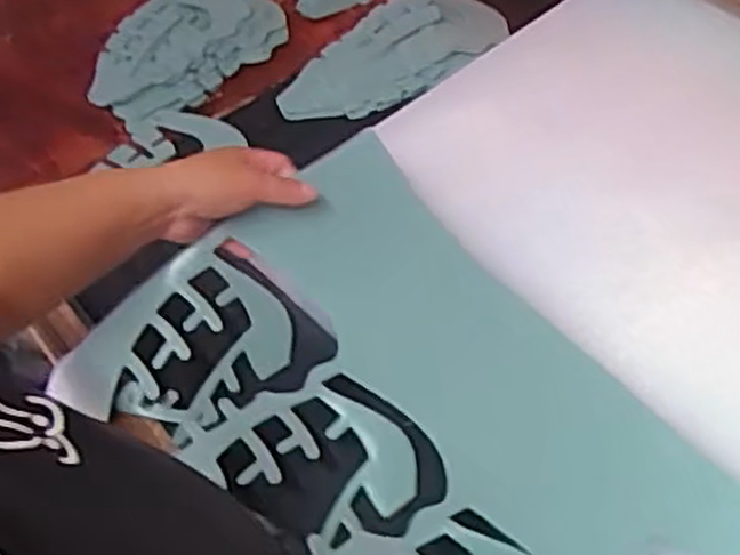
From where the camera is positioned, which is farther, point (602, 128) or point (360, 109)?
point (360, 109)

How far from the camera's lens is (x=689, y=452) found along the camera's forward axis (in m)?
0.562

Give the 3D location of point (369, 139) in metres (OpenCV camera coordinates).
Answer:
(0.000, -0.105, 0.691)

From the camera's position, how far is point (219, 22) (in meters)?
0.925

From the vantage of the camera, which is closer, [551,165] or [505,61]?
[551,165]

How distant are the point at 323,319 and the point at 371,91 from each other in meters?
0.266

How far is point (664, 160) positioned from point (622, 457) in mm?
256

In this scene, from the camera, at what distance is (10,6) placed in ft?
3.282

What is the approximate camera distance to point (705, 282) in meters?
0.644

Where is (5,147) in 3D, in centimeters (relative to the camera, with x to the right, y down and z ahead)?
(-34.3, -12.2, 85.6)

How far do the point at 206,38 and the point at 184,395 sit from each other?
0.427m

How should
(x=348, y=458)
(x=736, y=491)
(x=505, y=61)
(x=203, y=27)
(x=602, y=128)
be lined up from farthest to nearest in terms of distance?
(x=203, y=27) → (x=505, y=61) → (x=602, y=128) → (x=348, y=458) → (x=736, y=491)

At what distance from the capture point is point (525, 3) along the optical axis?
921 mm

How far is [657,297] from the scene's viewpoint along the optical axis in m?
0.640

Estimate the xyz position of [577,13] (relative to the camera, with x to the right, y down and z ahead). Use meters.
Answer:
(0.197, -0.251, 0.853)

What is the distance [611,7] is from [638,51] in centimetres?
7.9

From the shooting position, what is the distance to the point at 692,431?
581 millimetres

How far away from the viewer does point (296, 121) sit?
84.0 centimetres

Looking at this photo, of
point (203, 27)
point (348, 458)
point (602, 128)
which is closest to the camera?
point (348, 458)

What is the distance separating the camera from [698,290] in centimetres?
64.0

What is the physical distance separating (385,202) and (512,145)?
0.461 feet

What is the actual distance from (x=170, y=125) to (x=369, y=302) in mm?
315

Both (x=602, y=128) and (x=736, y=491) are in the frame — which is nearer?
(x=736, y=491)
